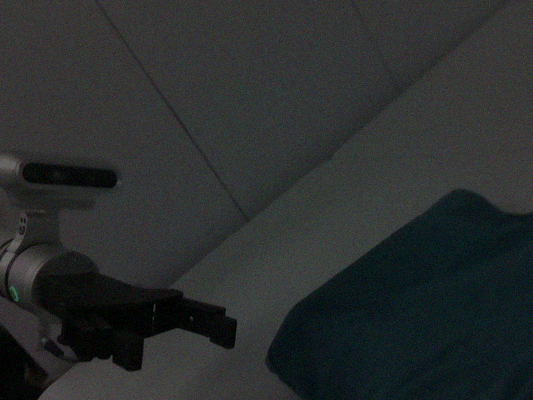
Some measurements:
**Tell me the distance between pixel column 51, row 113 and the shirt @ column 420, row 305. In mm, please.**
635

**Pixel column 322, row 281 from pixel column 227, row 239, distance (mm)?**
353

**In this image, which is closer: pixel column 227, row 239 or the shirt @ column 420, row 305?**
shirt @ column 420, row 305

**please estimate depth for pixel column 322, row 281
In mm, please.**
582

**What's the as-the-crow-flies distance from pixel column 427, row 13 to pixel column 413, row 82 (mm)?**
135

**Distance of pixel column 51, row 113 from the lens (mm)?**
820

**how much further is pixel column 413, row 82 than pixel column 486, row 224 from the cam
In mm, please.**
581

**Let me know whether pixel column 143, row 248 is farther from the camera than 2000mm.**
no

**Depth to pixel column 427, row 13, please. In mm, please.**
1057

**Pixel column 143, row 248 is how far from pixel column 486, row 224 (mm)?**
587

